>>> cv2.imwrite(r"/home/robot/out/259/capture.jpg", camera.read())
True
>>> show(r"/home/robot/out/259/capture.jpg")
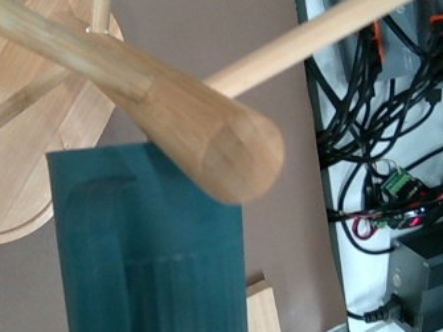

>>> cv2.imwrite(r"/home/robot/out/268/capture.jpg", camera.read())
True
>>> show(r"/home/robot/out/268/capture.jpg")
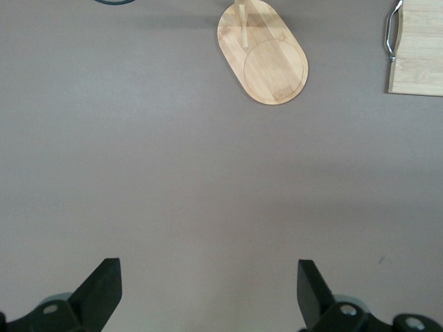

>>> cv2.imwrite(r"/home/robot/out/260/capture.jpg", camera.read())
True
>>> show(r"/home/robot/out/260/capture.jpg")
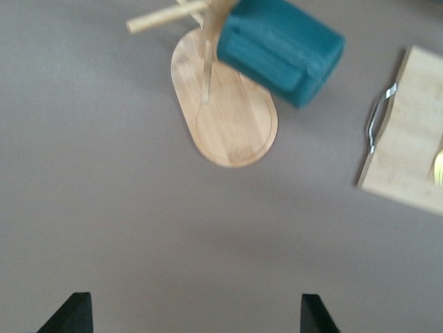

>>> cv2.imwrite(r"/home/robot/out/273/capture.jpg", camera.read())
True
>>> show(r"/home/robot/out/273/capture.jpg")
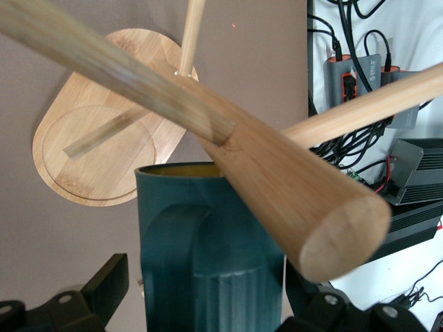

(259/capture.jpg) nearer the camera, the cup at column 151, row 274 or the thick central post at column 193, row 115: The thick central post.
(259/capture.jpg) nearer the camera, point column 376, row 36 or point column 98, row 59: Point column 98, row 59.
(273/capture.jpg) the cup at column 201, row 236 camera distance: 102 millimeters.
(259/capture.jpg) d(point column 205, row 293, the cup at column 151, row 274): 21 millimeters.
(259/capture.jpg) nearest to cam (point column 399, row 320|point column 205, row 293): Point column 205, row 293.
